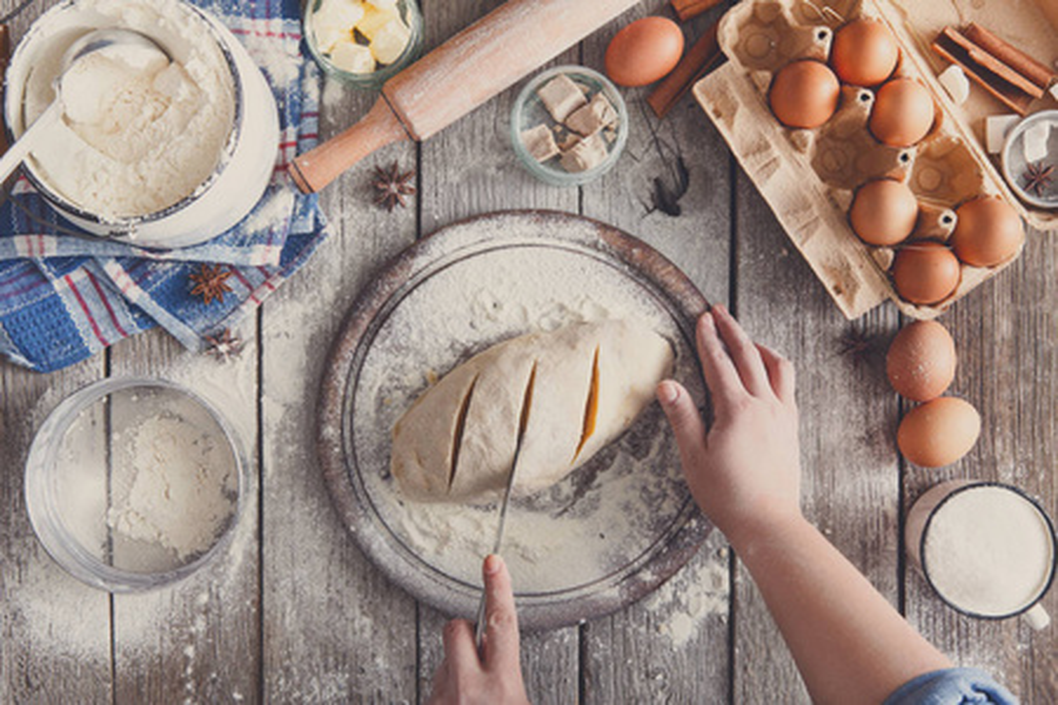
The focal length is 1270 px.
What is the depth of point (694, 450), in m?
0.829
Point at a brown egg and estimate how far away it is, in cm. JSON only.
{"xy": [645, 50], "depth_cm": 84.1}
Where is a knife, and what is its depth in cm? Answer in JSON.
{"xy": [506, 497], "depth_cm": 82.0}
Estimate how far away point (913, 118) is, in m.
0.813
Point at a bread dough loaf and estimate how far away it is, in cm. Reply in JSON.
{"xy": [556, 414], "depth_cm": 81.6}
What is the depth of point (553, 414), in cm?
81.6
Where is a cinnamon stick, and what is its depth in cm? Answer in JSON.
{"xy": [687, 71], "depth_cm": 86.3}
